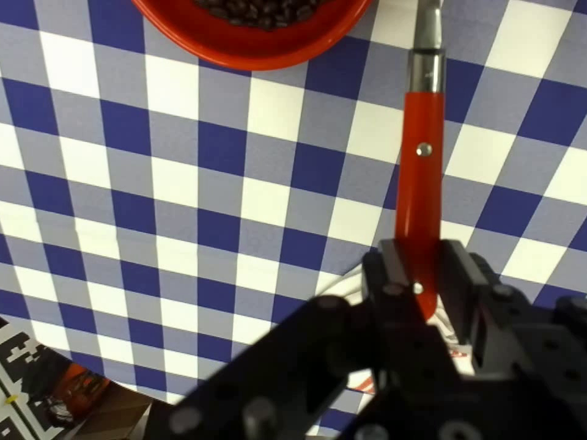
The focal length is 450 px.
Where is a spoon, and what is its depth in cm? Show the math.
Location: (421, 165)
Edge pixels: (400, 157), (442, 159)
Apparent span = sqrt((442 - 400)^2 + (159 - 157)^2) = 42 px
True span: about 1.5 cm
Depth = focal length * true span / apparent span = 450 * 1.5 / 42 = 16.1 cm
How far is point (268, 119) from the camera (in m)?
0.353
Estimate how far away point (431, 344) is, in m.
0.097
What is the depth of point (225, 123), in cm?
36.0
